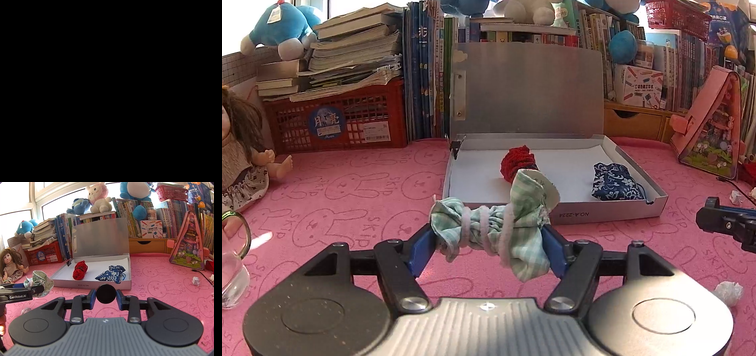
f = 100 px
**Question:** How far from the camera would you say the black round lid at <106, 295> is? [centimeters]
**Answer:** about 12 centimetres

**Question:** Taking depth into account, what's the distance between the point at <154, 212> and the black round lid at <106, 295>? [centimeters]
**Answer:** about 51 centimetres

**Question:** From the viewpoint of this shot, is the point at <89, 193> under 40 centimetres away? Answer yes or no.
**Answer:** no

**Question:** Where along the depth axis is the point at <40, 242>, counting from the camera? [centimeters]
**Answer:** about 53 centimetres

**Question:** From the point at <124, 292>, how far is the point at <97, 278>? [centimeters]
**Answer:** about 9 centimetres

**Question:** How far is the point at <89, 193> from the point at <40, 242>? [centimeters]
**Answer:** about 45 centimetres

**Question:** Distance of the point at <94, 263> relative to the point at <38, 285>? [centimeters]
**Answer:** about 32 centimetres

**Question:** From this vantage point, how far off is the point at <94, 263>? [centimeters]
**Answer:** about 48 centimetres

